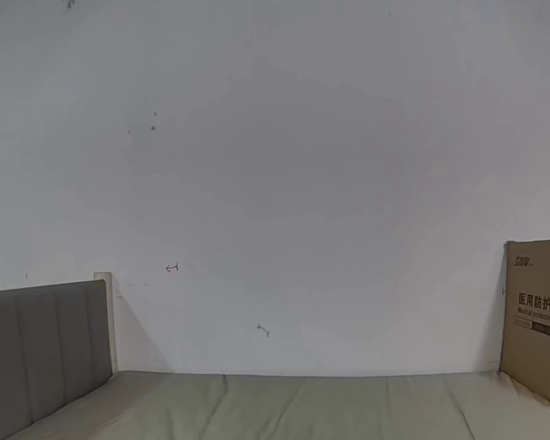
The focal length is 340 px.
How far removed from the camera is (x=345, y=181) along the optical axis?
1.227 metres

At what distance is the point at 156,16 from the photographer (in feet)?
4.522

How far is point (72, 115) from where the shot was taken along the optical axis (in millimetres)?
1335

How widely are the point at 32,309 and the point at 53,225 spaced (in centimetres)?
63.9

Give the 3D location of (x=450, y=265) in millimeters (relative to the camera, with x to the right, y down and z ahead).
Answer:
(651, 145, 1164)

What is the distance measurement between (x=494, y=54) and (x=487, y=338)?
1222 mm

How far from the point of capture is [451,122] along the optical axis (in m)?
1.226

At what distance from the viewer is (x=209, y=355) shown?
3.857 ft

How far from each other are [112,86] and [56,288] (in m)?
0.907

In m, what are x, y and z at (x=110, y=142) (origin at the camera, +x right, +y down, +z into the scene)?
(-0.662, -0.344, 1.306)

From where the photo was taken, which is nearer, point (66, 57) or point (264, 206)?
point (264, 206)

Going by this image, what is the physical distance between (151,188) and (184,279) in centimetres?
37.3

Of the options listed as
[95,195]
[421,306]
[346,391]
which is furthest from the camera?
[95,195]

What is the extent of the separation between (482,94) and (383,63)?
42.7 centimetres

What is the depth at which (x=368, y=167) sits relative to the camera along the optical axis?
1.228m

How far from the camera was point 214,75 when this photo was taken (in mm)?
1313

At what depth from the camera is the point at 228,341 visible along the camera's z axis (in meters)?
1.179

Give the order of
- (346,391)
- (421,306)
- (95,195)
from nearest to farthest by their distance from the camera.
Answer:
1. (346,391)
2. (421,306)
3. (95,195)

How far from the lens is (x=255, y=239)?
4.011ft

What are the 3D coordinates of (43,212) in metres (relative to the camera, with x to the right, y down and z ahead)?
(-0.998, -0.079, 1.289)

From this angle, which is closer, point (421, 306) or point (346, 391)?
point (346, 391)

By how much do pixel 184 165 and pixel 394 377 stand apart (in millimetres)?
1098

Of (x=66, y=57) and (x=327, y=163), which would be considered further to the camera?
(x=66, y=57)
